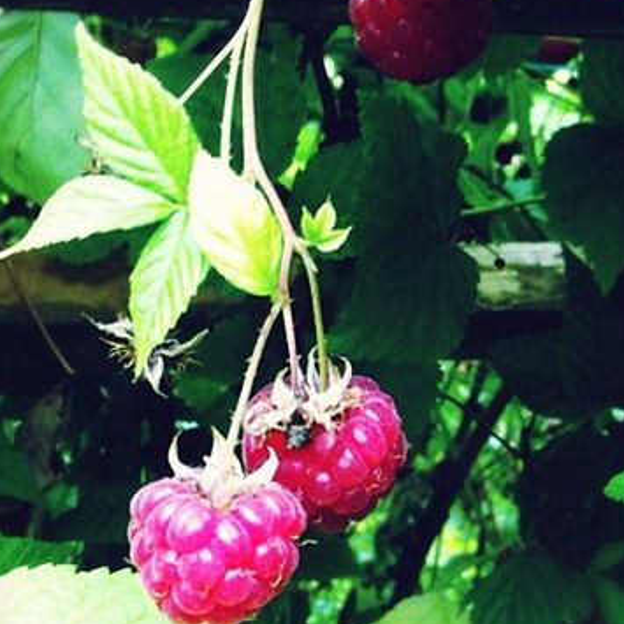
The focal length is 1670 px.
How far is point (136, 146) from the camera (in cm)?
20.5
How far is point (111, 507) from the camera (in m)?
0.28
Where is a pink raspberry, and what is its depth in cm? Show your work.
Position in the image: (213, 549)
Edge pixels: (130, 549), (296, 551)
Span in pixels = √((296 - 130)² + (551 - 549)²) = 166 px
Physical span ≈ 1.9 cm
Distance from the camera = focal length · physical span / span in pixels = 1670 · 1.9 / 166 = 19.1 cm
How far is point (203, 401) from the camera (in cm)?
27.1
